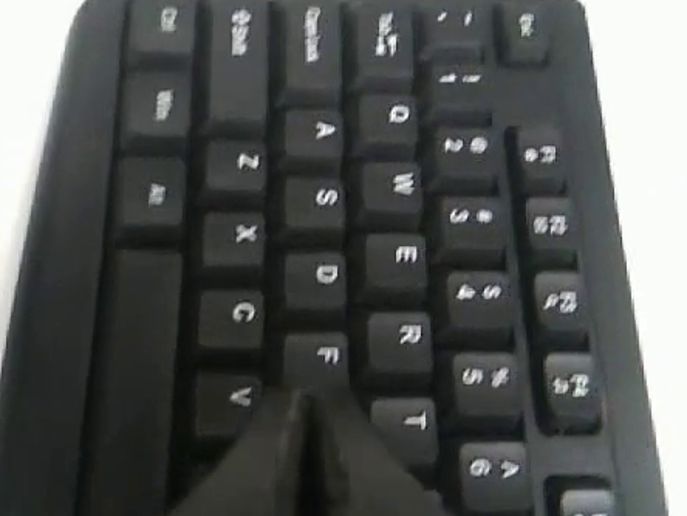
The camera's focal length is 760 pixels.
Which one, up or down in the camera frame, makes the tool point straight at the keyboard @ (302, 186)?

up

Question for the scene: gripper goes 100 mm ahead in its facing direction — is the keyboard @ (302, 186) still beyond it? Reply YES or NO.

NO

